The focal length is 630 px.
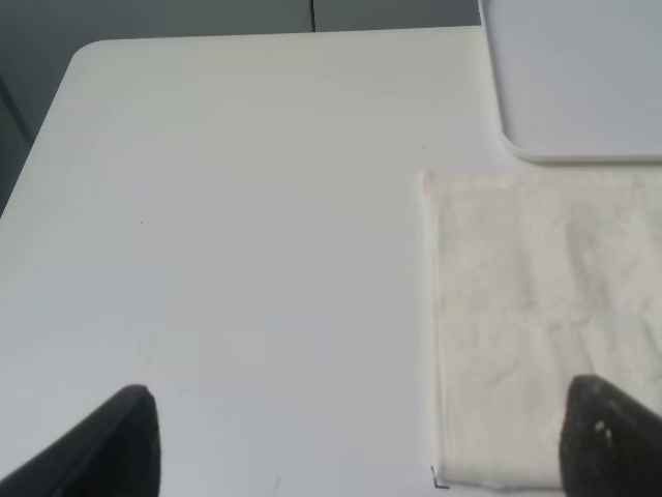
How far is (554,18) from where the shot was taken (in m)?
0.650

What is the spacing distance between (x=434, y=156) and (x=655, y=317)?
20.8 cm

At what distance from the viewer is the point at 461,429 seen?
381 millimetres

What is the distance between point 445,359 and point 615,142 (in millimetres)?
260

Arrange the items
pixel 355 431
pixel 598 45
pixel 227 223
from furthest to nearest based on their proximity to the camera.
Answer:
pixel 598 45 → pixel 227 223 → pixel 355 431

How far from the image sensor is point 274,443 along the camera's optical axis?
0.380m

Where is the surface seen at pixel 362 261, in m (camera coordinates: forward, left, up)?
(0.465, -0.024, -0.012)

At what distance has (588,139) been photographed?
0.536m

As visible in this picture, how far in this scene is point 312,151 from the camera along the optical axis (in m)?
0.542

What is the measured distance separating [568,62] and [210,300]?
408 millimetres

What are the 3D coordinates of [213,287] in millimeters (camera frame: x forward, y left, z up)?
(455, 84, -30)

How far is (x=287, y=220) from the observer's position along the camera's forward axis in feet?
1.618

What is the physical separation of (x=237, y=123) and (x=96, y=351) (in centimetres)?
24.2

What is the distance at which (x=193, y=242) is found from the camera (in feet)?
1.579

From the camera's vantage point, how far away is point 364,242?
47.6cm

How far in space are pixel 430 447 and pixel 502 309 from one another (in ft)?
0.368

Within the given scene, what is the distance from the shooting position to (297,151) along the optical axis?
54.2 cm

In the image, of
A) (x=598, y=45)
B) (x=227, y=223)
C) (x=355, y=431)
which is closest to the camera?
(x=355, y=431)

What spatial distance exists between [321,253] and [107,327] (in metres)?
0.159

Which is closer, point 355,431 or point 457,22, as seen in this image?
point 355,431

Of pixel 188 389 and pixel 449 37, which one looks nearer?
pixel 188 389

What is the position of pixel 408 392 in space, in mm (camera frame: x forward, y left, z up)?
(398, -49, -93)

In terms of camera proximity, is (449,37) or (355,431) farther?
(449,37)
